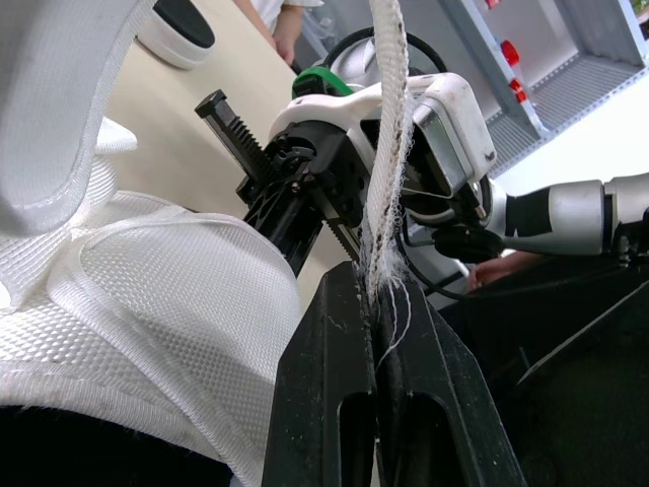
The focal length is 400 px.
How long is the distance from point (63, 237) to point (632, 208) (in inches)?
14.32

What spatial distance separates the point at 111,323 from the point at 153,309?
0.010 meters

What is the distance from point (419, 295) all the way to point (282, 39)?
1.114 metres

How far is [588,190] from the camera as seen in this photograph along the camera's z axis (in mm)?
320

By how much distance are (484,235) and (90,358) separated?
32.3cm

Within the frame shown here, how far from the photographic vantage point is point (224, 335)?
0.100 meters

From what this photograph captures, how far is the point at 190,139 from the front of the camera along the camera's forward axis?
255mm

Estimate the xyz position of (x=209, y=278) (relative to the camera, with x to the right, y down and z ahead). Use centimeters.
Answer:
(-3.2, 0.9, 11.2)

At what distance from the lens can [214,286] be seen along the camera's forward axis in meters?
0.111

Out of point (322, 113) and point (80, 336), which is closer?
point (80, 336)

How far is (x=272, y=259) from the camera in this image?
0.136m

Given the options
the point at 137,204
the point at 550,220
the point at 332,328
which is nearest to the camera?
the point at 332,328

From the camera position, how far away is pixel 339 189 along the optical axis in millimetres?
168

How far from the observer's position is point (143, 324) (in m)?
0.086

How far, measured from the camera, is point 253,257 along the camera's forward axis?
131 millimetres

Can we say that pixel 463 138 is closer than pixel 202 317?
No

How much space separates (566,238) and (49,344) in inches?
14.09

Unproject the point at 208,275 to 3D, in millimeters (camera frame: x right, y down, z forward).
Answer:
(-33, 9, 112)

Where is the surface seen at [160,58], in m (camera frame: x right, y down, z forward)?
(-0.121, -0.138, 0.292)

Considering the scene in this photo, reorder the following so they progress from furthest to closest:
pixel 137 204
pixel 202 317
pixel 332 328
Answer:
pixel 137 204
pixel 202 317
pixel 332 328

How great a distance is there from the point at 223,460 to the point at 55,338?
0.042 meters

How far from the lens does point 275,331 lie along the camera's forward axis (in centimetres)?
11.8
